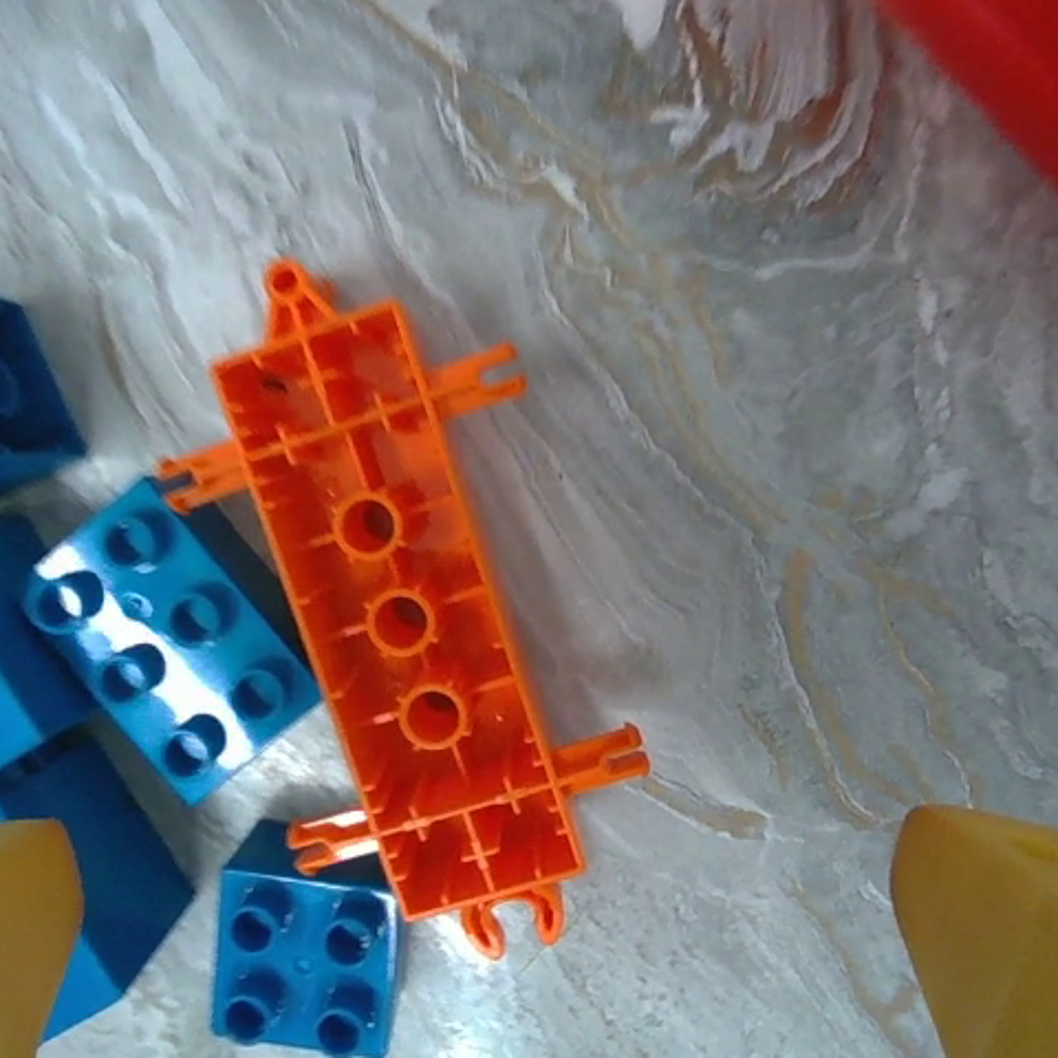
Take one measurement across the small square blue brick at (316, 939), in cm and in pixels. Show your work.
Physical span: about 3.0 cm
Opposite edges: (220, 933), (400, 945)
Apparent span = sqrt((400 - 220)^2 + (945 - 933)^2) = 180 px
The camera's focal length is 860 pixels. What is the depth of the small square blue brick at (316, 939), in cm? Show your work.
Depth = focal length * physical span / apparent span = 860 * 3.0 / 180 = 14.3 cm
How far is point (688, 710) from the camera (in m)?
0.157
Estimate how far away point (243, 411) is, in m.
0.135
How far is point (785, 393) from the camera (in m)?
0.151
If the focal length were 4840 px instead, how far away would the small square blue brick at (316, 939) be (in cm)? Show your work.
Depth = focal length * physical span / apparent span = 4840 * 3.0 / 180 = 80.7 cm
